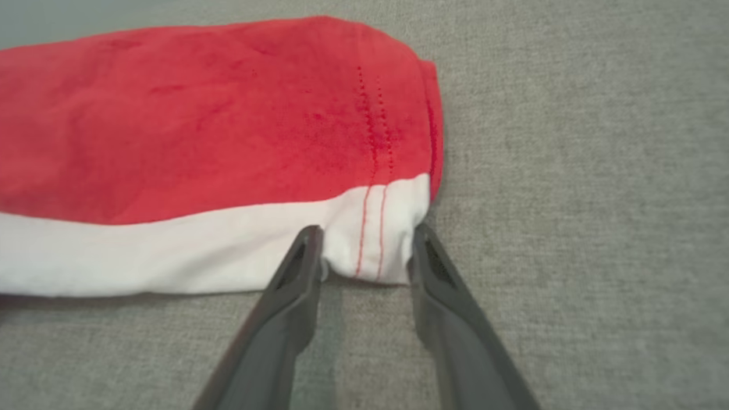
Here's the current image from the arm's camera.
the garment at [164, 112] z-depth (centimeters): 13.9
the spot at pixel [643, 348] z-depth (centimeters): 8.0
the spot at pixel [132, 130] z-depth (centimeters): 13.6
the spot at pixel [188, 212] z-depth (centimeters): 12.7
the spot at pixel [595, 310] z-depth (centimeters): 8.7
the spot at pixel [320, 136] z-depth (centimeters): 12.9
